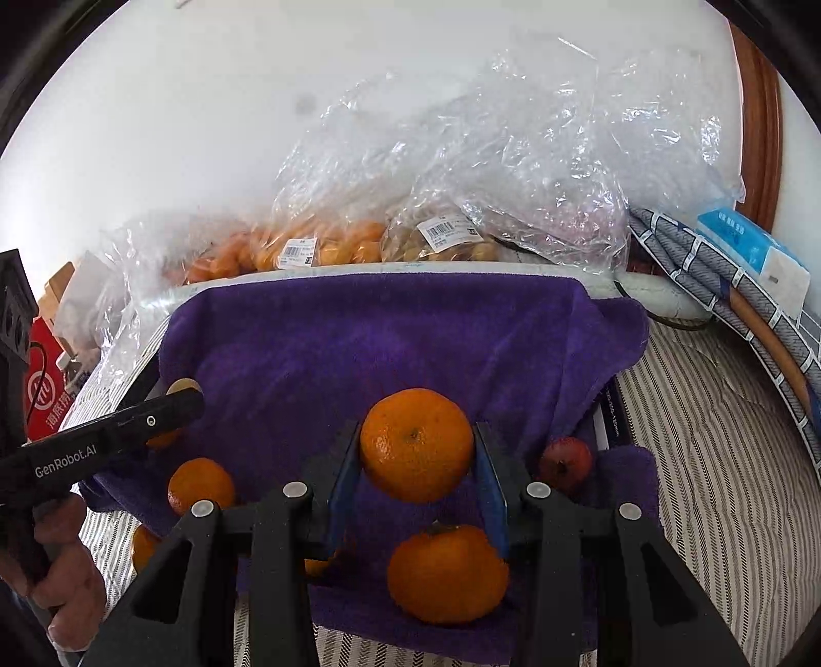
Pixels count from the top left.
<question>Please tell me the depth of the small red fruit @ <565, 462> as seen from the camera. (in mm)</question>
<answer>117mm</answer>
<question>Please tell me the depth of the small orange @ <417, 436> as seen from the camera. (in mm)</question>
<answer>100mm</answer>
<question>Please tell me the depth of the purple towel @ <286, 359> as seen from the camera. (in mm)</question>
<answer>217mm</answer>
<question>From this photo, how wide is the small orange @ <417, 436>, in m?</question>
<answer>0.040m</answer>
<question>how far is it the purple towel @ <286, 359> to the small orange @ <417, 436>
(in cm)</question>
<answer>15.2cm</answer>
